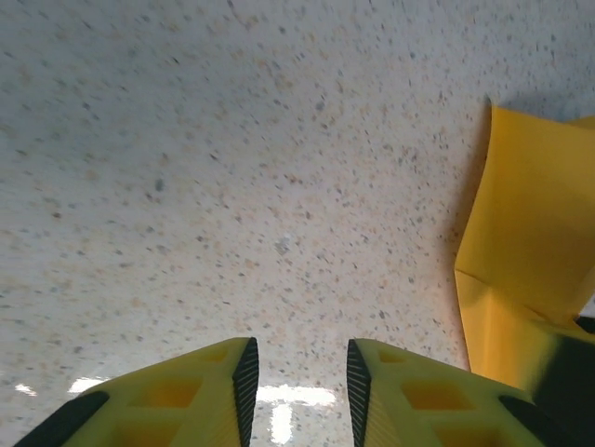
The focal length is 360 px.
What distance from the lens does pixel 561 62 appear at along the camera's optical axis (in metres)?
0.23

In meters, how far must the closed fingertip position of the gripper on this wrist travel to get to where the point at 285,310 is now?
0.09

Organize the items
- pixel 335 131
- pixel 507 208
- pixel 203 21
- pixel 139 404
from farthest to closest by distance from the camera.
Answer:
1. pixel 507 208
2. pixel 335 131
3. pixel 203 21
4. pixel 139 404

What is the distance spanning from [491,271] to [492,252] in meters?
0.01

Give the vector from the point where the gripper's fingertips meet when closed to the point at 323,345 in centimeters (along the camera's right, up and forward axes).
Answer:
(1.3, -3.2, 10.1)

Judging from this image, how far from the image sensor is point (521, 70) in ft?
0.73

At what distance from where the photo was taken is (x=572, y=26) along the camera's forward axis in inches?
9.24

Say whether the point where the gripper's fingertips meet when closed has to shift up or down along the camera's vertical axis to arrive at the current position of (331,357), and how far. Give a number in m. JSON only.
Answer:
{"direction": "down", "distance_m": 0.039}

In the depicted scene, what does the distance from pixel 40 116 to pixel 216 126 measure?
68 millimetres

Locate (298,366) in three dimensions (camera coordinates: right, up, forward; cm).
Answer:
(0.1, -7.5, 19.0)

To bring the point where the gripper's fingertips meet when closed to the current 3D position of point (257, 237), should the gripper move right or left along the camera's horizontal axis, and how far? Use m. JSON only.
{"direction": "left", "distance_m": 0.020}

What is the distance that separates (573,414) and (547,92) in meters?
0.19

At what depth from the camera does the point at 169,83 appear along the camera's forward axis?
0.15 m

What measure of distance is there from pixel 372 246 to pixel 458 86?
0.348 ft

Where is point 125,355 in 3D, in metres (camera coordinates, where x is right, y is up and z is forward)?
(-0.077, -0.059, 0.160)

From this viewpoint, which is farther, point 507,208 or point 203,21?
point 507,208

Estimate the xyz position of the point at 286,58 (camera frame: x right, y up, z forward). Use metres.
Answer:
(-0.005, 0.078, 0.172)

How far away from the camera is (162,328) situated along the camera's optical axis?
164 mm

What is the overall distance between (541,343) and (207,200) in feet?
0.55

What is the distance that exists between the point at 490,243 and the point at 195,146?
0.18m

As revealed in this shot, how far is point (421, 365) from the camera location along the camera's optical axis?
0.240 feet

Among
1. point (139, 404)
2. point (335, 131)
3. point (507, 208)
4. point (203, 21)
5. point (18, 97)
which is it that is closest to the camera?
point (139, 404)

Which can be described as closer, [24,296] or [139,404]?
[139,404]

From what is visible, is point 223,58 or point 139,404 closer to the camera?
point 139,404

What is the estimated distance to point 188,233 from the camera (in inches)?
6.45

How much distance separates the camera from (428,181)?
207 mm

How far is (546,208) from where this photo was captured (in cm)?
21.4
